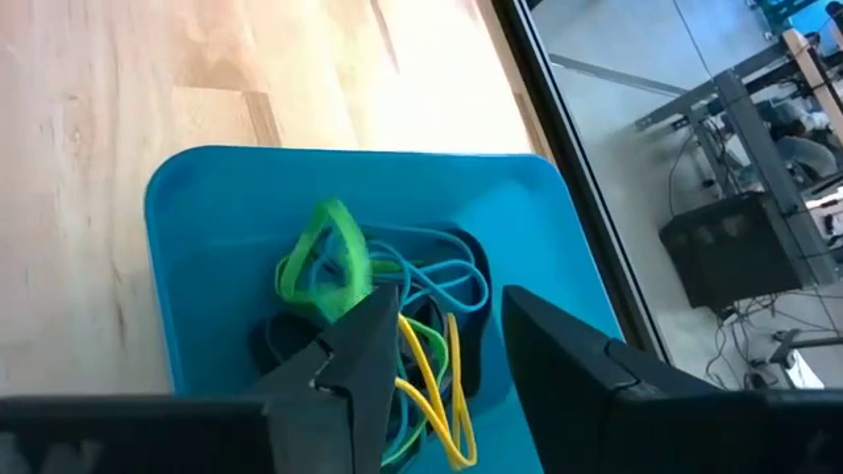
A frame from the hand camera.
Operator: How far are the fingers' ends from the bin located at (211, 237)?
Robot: approximately 110mm
